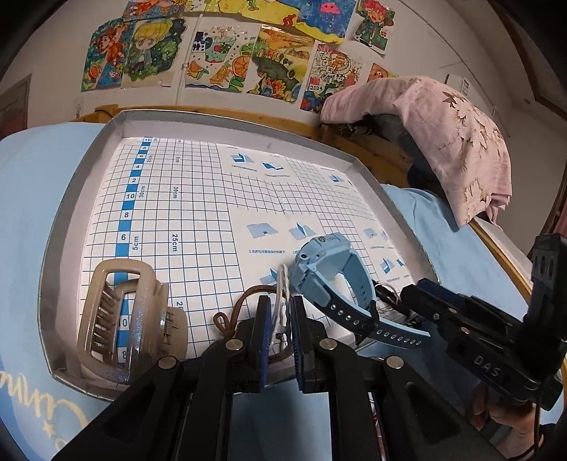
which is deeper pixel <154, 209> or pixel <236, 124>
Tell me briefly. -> Ranking pixel <154, 209> and pixel <236, 124> by depth, the farther comes out as pixel <236, 124>.
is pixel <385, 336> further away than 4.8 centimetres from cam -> Yes
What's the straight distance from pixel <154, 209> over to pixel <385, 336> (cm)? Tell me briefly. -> The estimated distance from pixel <385, 336> to pixel <154, 209> is 18.5 centimetres.
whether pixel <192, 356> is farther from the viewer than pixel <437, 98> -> No
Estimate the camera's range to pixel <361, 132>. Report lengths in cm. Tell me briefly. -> The camera is separated from pixel <361, 132> by 72.7 centimetres.
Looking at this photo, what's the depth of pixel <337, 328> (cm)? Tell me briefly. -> Along the camera's viewing axis, pixel <337, 328> is 15.7 centimetres out.
